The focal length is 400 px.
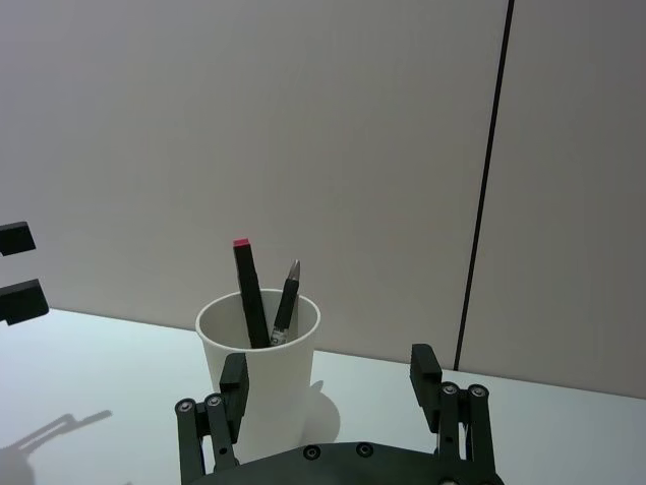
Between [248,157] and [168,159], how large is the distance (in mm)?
90

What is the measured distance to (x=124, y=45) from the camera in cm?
38.4

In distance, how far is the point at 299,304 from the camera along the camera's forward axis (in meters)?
0.312

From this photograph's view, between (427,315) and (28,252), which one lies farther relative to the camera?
(28,252)

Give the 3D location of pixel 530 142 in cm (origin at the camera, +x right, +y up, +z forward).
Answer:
(17.1, 8.2, 32.9)

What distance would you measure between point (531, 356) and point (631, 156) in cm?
19.7

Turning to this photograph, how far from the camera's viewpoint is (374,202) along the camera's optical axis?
37.7cm

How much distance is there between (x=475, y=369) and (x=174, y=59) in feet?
1.394

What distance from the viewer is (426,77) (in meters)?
0.333

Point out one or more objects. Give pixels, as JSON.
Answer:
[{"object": "cup", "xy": [255, 389]}]

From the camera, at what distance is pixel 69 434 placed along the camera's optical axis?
0.336m

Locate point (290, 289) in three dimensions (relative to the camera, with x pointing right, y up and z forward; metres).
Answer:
(-0.025, -0.036, 0.309)

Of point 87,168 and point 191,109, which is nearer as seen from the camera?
point 191,109

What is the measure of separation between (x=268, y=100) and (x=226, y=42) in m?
0.063

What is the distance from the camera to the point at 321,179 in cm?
38.2

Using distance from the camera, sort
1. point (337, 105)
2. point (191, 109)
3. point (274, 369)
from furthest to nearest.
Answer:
point (191, 109) > point (337, 105) > point (274, 369)

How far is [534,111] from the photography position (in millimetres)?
321

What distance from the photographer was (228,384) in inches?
5.80
